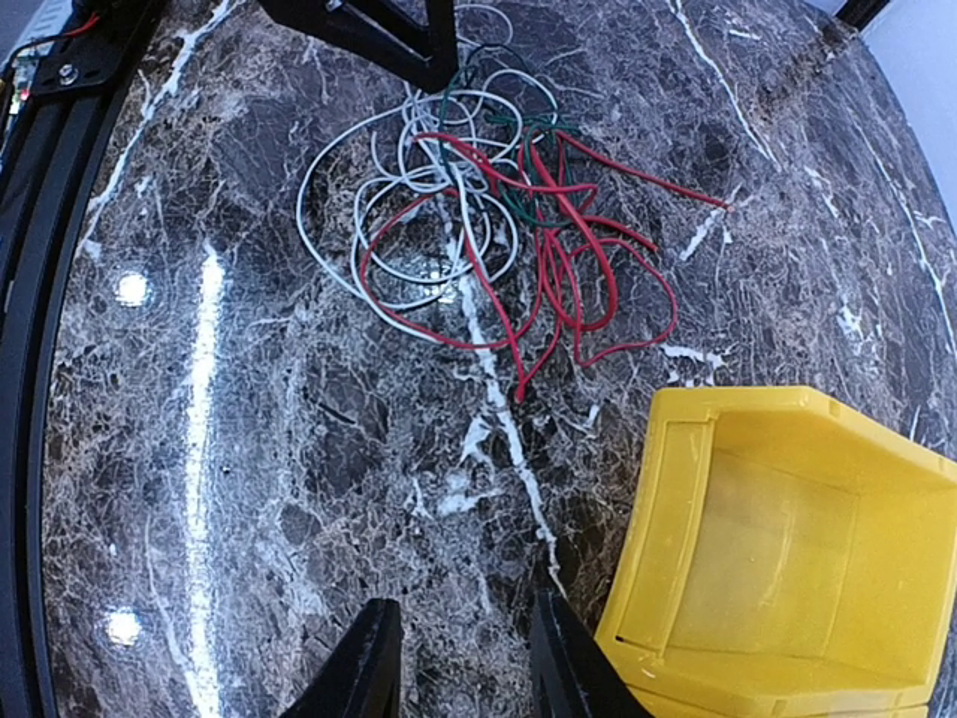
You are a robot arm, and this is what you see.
left-right and up-down from the gripper axis to the yellow bin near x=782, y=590	right 17 centimetres, down 12 centimetres
the yellow bin range from camera	22 centimetres
